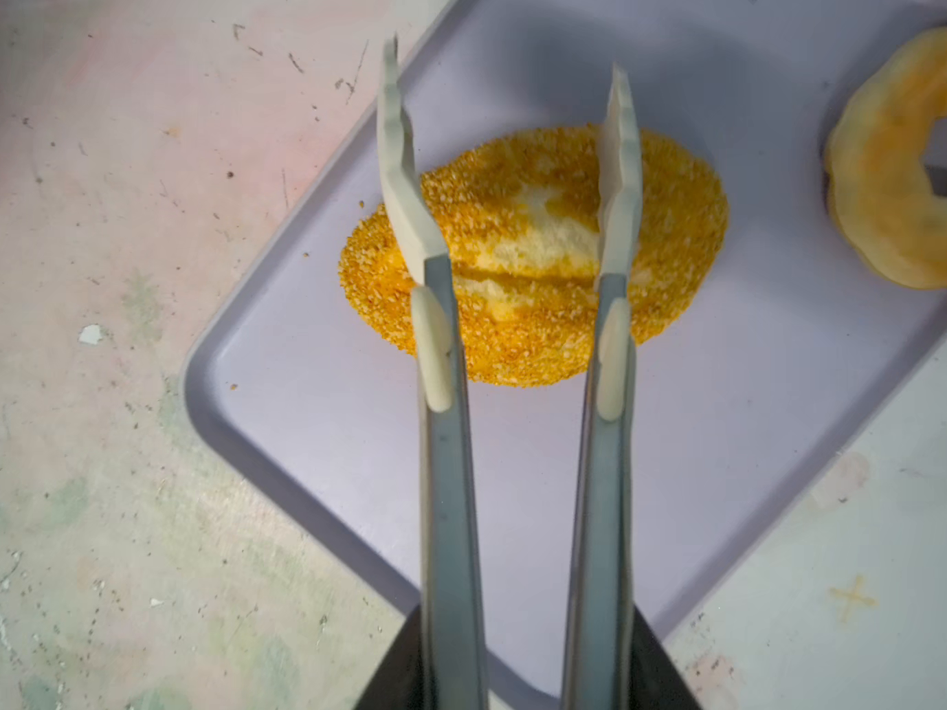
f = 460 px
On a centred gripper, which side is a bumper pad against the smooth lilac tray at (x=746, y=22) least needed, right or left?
Left.
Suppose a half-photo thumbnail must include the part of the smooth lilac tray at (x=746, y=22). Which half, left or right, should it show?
Right.
